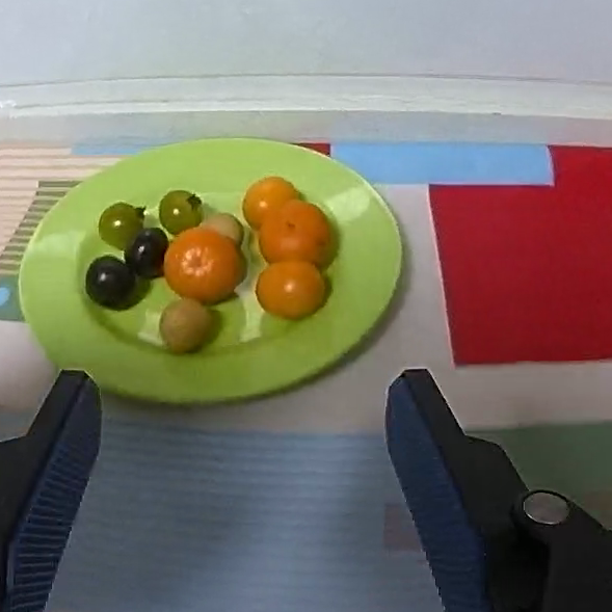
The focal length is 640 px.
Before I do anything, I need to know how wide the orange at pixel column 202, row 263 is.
4.2 centimetres
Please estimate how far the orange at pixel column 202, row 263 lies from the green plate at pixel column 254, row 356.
5.6 centimetres
